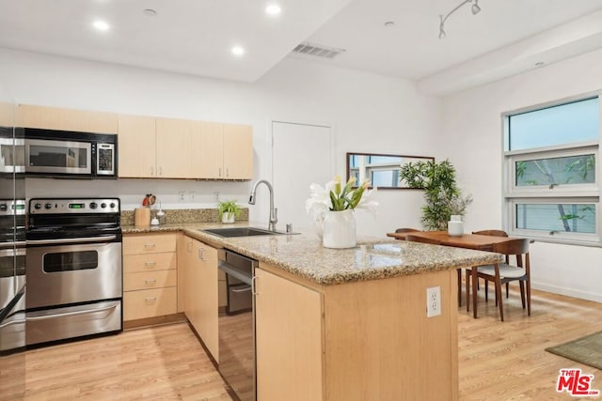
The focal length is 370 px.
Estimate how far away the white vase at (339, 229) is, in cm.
177.4
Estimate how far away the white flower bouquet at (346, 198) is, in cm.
174.9
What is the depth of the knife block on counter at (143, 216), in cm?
370.5
